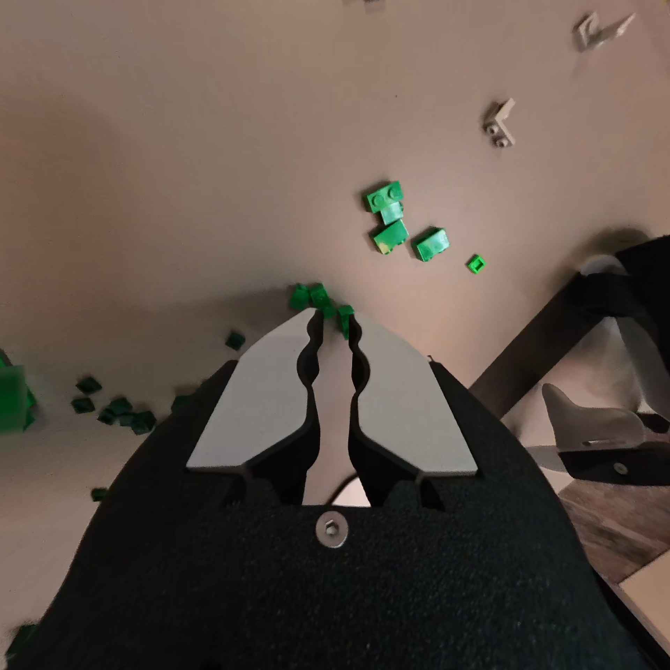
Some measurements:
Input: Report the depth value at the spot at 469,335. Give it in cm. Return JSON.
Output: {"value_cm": 18.2}
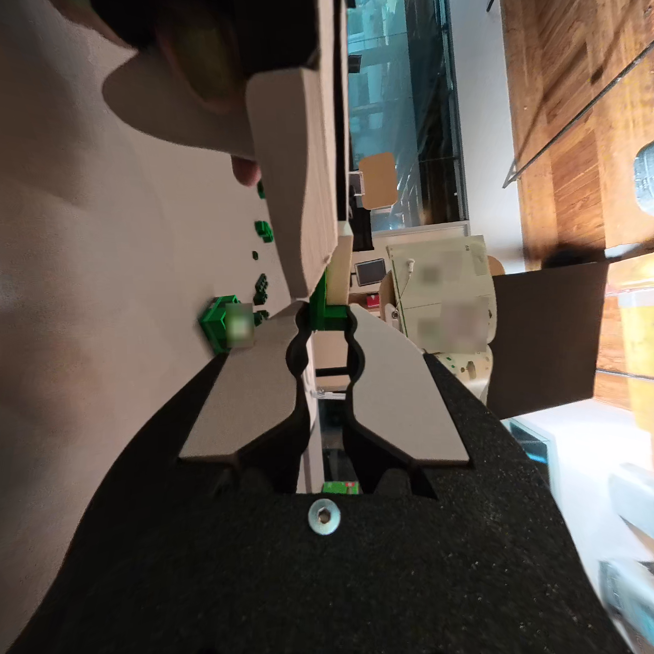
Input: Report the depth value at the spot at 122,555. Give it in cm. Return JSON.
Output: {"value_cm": 4.7}
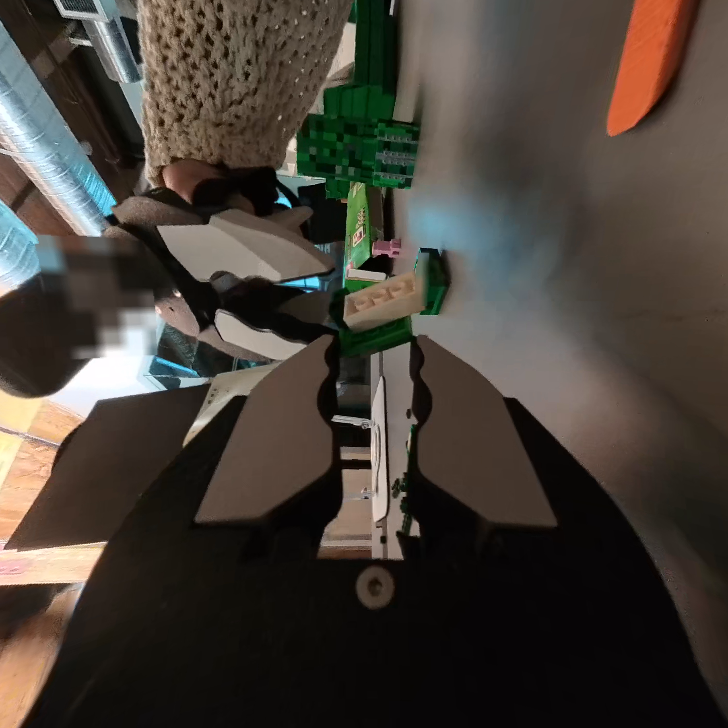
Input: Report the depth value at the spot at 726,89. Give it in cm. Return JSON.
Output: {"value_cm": 7.1}
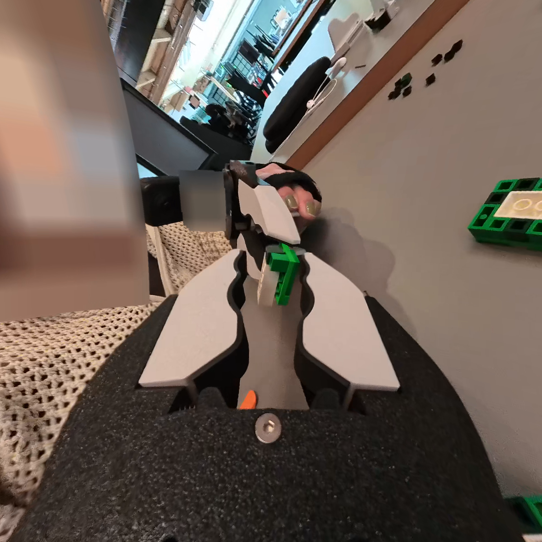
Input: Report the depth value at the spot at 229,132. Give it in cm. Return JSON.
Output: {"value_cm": 379.6}
